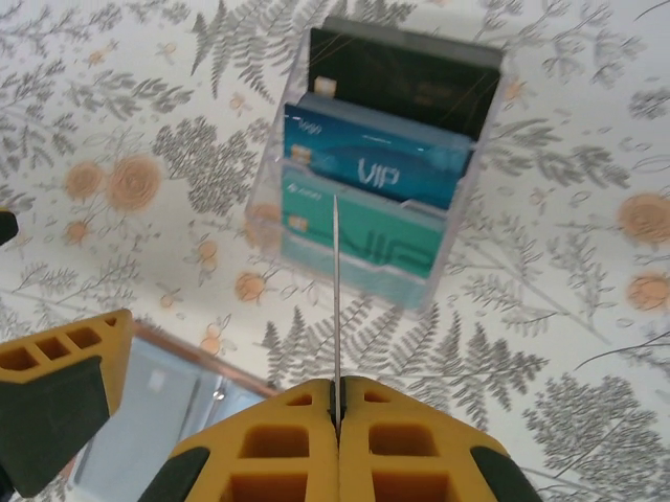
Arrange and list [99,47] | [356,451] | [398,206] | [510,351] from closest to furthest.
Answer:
[356,451] → [398,206] → [510,351] → [99,47]

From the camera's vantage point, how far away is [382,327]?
0.238 m

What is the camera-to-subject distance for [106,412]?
163 mm

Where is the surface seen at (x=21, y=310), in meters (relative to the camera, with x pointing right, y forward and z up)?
(-0.224, 0.291, -0.043)

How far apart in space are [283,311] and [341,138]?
0.110 metres

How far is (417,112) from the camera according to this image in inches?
7.71

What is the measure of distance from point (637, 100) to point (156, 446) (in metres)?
0.348

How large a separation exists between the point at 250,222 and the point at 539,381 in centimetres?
19.1

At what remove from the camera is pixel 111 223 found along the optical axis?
0.287 m

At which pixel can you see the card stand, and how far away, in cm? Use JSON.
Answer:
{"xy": [356, 274], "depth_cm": 22.2}

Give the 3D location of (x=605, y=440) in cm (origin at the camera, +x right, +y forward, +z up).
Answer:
(13.6, 20.6, -9.6)

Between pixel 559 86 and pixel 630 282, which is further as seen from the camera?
pixel 559 86

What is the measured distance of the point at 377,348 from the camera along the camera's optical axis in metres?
0.236

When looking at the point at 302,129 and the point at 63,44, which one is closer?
the point at 302,129

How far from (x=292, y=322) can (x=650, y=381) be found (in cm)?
19.1

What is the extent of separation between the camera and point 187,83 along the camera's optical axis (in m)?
0.293

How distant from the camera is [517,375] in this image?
0.219 m

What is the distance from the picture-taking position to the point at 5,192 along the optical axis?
12.23 inches

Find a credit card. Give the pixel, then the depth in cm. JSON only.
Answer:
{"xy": [364, 225], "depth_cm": 20.7}
